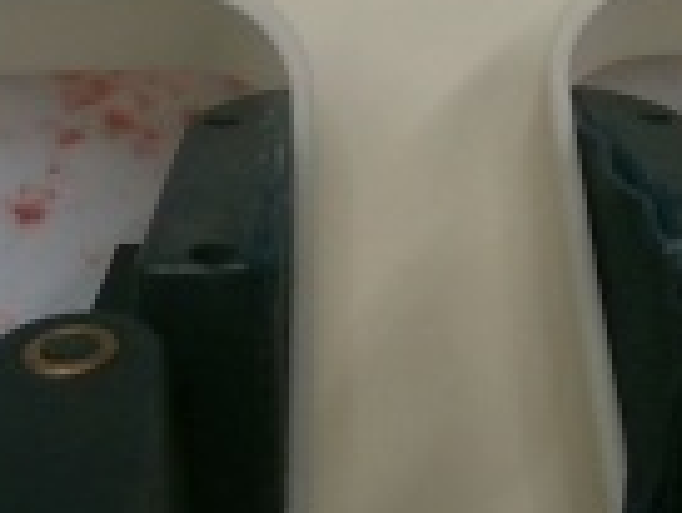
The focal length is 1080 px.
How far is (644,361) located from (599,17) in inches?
1.50

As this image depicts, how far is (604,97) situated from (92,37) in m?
0.051

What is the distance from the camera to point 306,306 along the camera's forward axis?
10.3 cm

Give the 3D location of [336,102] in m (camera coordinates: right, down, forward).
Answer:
(0.000, -0.016, 0.112)

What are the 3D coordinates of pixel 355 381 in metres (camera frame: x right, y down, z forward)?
(0.002, 0.012, 0.104)

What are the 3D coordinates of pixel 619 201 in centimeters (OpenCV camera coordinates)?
(2.3, -0.4, 8.7)

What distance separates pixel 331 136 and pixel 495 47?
0.020m

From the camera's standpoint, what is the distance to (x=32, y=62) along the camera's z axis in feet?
0.378

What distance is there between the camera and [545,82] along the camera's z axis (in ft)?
0.339

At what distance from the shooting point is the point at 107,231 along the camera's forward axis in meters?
0.145

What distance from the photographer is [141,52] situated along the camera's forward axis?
0.112 m

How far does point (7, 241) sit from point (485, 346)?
7.3cm

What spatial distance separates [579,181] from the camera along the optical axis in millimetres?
97

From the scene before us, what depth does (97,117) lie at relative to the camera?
0.488 feet

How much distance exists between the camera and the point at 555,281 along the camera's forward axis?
0.338 feet

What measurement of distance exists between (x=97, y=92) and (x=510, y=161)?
0.215ft

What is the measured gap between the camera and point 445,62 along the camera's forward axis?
11.3 centimetres
